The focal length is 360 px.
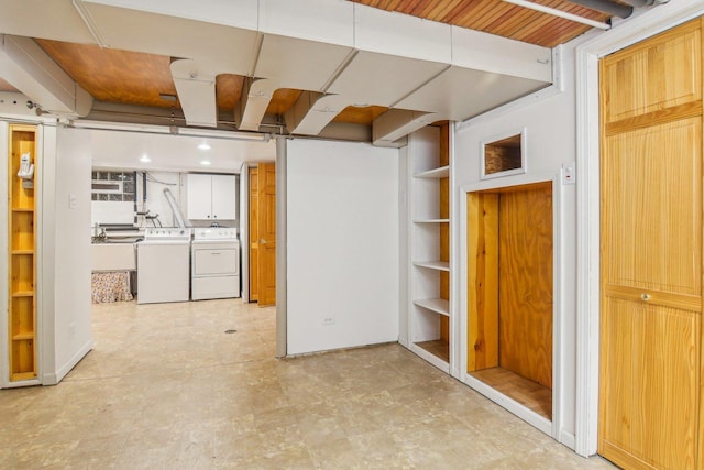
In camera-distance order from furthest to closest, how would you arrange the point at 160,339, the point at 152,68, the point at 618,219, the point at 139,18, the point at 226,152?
the point at 226,152, the point at 160,339, the point at 152,68, the point at 618,219, the point at 139,18

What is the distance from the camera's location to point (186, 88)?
229 cm

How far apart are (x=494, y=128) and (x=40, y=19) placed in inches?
104

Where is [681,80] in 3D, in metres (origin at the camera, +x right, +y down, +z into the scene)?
(1.52, -0.71, 1.68)

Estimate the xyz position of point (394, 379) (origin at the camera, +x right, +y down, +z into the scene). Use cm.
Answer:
(36, 122, 308)

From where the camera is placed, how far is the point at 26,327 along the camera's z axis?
3.00m

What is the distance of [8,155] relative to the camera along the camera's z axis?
9.40 feet

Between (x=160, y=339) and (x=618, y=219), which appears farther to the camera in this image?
(x=160, y=339)

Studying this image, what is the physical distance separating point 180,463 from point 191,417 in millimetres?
505

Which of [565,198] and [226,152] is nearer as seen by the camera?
[565,198]

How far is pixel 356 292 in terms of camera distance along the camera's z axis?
3869mm

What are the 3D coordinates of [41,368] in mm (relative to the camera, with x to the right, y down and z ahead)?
(-2516, 1078, 2938)

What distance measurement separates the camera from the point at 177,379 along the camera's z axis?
3.10 m

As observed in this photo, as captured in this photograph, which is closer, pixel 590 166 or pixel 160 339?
pixel 590 166

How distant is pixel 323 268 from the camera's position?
3752 mm

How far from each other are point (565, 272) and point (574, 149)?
28.3 inches

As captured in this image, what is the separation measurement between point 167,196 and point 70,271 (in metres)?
3.84

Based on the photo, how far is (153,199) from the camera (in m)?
6.85

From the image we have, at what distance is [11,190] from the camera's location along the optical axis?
9.49 ft

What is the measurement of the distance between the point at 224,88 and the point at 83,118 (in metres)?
1.25

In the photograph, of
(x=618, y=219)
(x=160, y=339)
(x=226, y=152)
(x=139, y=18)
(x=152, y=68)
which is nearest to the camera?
(x=139, y=18)

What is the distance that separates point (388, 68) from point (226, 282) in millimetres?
5250

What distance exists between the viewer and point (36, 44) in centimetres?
219
